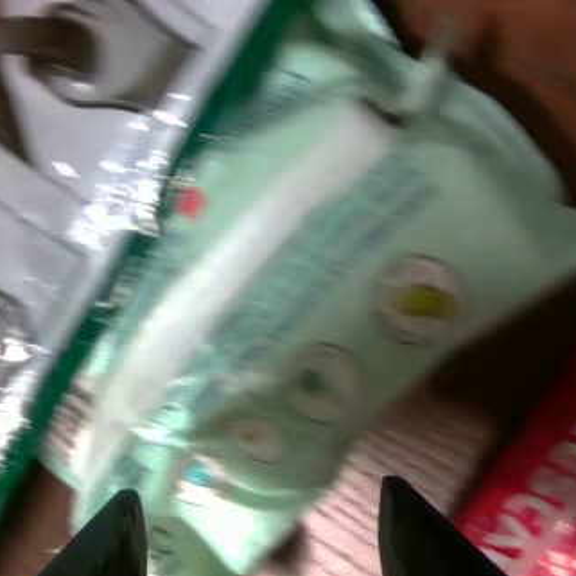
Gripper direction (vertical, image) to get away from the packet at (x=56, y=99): down.
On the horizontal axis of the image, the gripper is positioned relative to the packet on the right.
